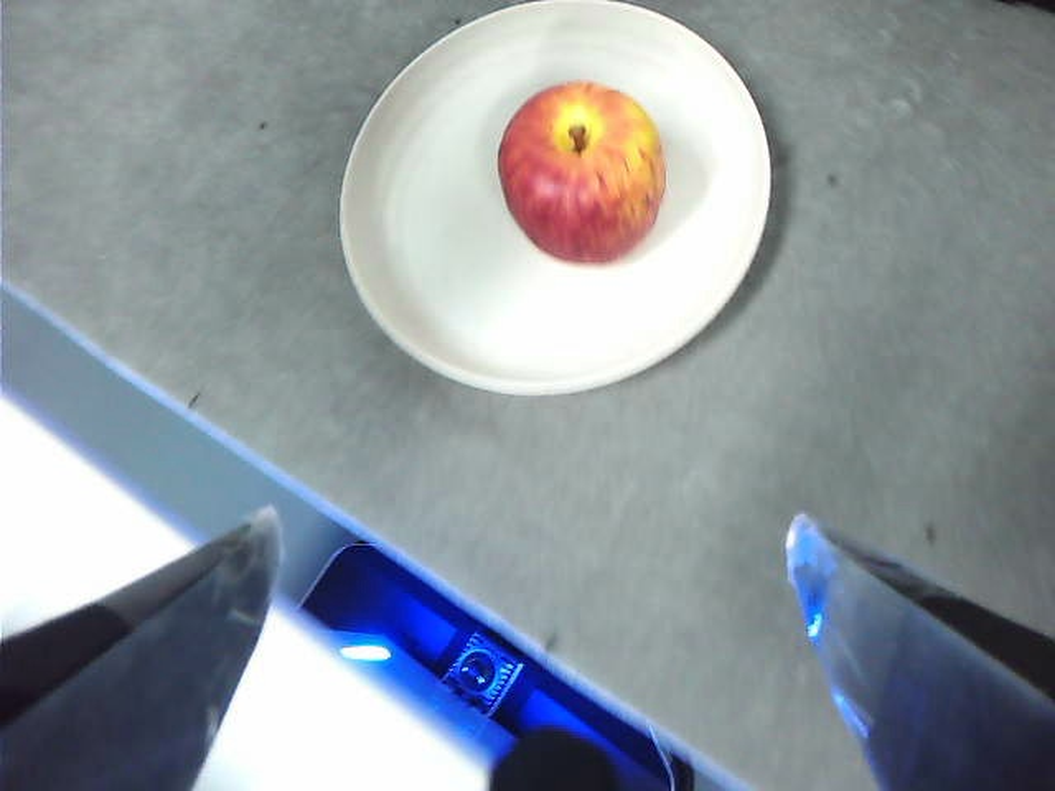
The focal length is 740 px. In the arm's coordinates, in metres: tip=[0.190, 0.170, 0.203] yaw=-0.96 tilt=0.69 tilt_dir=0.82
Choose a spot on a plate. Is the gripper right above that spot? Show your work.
Plate: pixel (503, 317)
Where the gripper would land: (612, 590)
Gap right in the picture ≈ -0.049 m
Gap up in the picture ≈ 0.125 m
Picture right, in the arm's axes = (cos(yaw), sin(yaw)) = (cos(-0.96), sin(-0.96)) = (0.574, -0.819)
Picture up, in the arm's axes = (-sin(yaw), cos(yaw)) = (0.819, 0.574)
Move = gap right × picture right + gap up × picture up = -0.049 × (0.574, -0.819) + 0.125 × (0.819, 0.574) = (0.074, 0.112) m
Goal = tip + move = (0.190, 0.170) + (0.074, 0.112) = (0.264, 0.282) m
Distance to move = √(0.074² + 0.112²) = 0.134 m
Lined up (within 0.02 m)? 0.134 ≥ 0.02, so no
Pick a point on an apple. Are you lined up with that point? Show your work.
Apple: pixel (581, 152)
Where the gripper would land: (612, 590)
Gap right in the picture ≈ -0.005 m
Gap up in the picture ≈ 0.167 m
Picture right, in the arm's axes = (cos(yaw), sin(yaw)) = (cos(-0.96), sin(-0.96)) = (0.574, -0.819)
Picture up, in the arm's axes = (-sin(yaw), cos(yaw)) = (0.819, 0.574)
Move = gap right × picture right + gap up × picture up = -0.005 × (0.574, -0.819) + 0.167 × (0.819, 0.574) = (0.134, 0.100) m
Goal = tip + move = (0.190, 0.170) + (0.134, 0.100) = (0.324, 0.270) m
Distance to move = √(0.134² + 0.100²) = 0.167 m
Lined up (within 0.02 m)? 0.167 ≥ 0.02, so no
